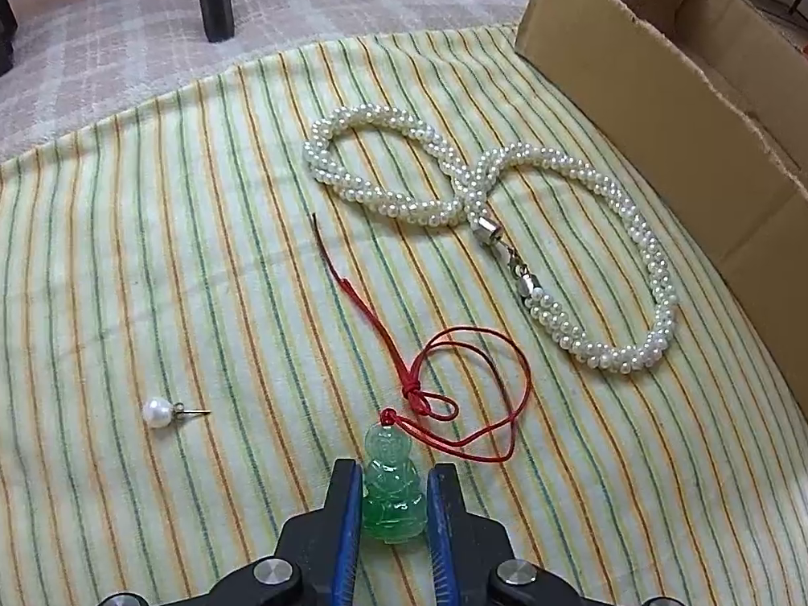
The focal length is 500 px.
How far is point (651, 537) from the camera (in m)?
0.130
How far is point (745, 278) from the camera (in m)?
0.160
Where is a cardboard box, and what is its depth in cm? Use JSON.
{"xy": [748, 142], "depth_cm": 12.8}
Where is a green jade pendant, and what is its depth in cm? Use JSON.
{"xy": [391, 480], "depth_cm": 11.8}
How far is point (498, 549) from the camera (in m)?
0.086
